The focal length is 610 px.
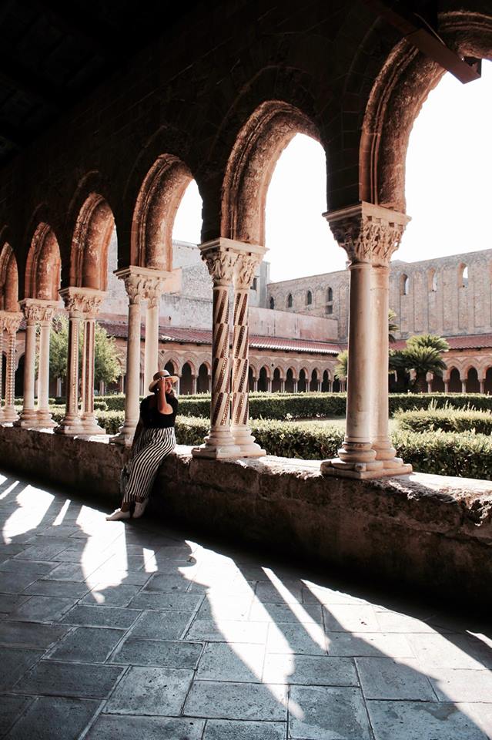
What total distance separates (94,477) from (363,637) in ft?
14.9

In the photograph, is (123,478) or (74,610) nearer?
(74,610)

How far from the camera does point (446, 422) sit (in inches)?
398

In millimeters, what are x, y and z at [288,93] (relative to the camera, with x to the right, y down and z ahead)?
(331, -2160, 4805)

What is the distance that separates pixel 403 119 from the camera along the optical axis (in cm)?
427

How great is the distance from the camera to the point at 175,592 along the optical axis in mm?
3613

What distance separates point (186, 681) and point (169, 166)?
211 inches

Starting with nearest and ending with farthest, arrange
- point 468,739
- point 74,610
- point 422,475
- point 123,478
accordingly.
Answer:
point 468,739 < point 74,610 < point 422,475 < point 123,478

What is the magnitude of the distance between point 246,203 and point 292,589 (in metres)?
3.45

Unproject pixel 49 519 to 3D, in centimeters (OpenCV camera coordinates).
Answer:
(-179, 137, 560)

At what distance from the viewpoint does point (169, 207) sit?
22.6 ft

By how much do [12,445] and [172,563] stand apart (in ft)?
18.5

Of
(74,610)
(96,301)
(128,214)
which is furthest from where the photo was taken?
(96,301)

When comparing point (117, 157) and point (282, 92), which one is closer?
point (282, 92)

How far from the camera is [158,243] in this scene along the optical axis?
690 centimetres

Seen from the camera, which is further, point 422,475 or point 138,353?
point 138,353

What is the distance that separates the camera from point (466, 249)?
138 feet

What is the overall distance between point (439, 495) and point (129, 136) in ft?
17.0

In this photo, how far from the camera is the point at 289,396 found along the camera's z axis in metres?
20.6

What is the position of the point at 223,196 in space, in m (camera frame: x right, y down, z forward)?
(-0.20, -1.57, 5.55)

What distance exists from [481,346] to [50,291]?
23.9 metres

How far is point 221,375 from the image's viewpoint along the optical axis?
5.50 metres

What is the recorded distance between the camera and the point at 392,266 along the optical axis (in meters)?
43.8
